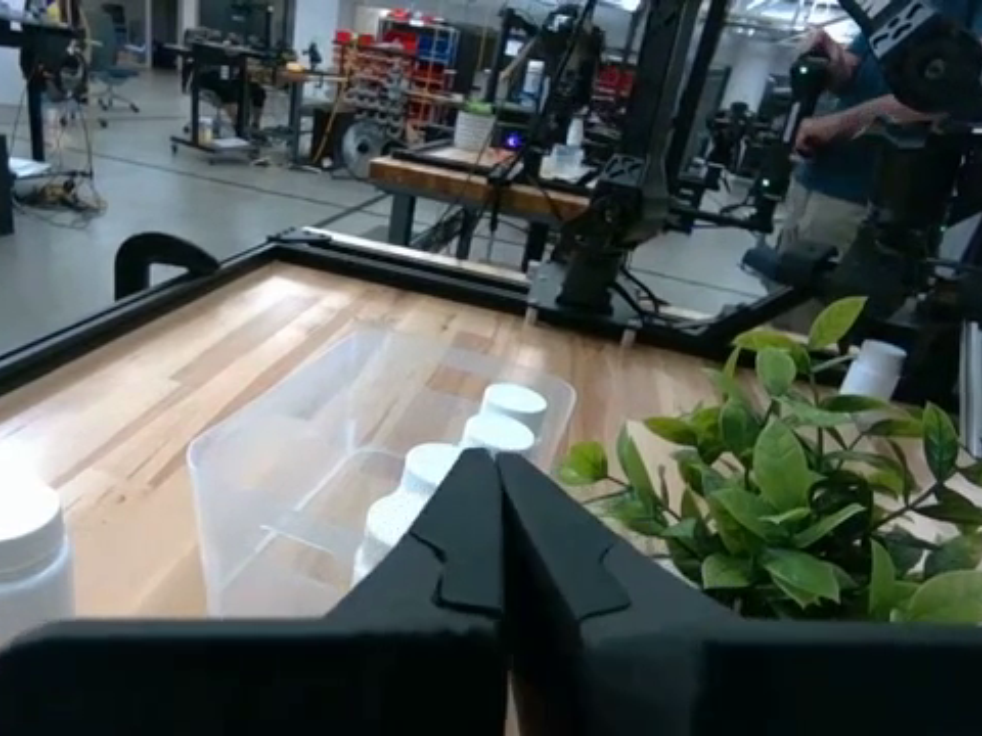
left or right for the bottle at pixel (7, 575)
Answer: left
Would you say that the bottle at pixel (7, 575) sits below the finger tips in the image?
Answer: yes
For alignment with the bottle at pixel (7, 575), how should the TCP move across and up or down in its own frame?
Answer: left 16.0 centimetres, down 8.7 centimetres
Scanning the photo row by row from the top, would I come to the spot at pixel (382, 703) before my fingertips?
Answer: no
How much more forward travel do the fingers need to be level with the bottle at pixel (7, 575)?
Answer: 9.2 centimetres
